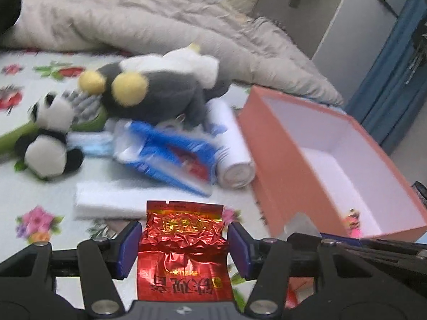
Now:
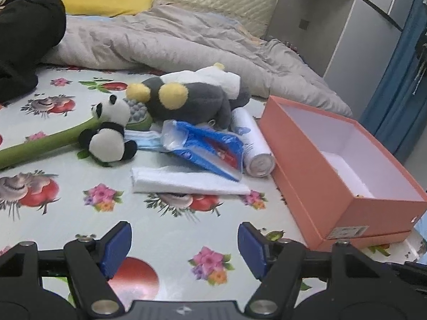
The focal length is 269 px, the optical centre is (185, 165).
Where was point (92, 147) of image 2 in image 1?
[29, 158]
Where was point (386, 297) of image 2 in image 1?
on the gripper
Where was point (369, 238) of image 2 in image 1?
hidden
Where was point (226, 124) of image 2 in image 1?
[199, 119]
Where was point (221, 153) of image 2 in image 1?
[187, 163]
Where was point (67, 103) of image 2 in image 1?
[13, 97]
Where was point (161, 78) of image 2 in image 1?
[121, 64]
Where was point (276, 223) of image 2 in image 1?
hidden
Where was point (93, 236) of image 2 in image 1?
hidden
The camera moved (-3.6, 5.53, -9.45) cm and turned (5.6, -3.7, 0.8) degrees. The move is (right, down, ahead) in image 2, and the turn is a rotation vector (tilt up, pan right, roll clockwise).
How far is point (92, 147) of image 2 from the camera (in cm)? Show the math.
Same point in image 1: (29, 158)
Lens distortion: too large to triangulate
Depth by eye ≈ 41.7 cm
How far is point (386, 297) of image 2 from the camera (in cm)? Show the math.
Same point in image 1: it moves with the camera, so can't triangulate
Depth by eye ≈ 5.2 cm
